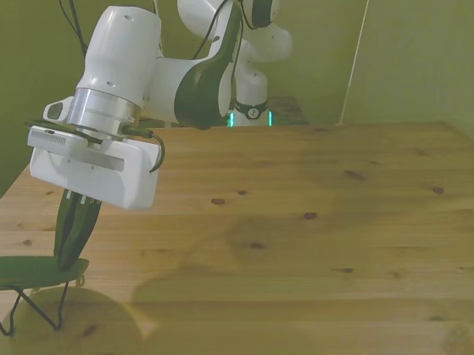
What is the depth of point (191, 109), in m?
0.45
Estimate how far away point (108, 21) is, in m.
0.40
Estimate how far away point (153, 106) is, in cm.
47.3
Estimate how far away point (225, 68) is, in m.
0.47
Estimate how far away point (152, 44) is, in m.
0.42
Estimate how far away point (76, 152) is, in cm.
41.8
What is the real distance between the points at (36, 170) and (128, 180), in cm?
16.2
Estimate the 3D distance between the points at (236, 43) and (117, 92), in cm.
22.9
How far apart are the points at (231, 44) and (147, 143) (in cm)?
22.5
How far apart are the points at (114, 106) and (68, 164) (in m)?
0.10
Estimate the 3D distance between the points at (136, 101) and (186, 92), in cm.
7.1
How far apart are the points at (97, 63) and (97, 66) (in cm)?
0.3
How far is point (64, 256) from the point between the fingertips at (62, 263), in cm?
2.0
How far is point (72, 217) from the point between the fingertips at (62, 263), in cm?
6.2
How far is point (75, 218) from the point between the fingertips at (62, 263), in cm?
6.4
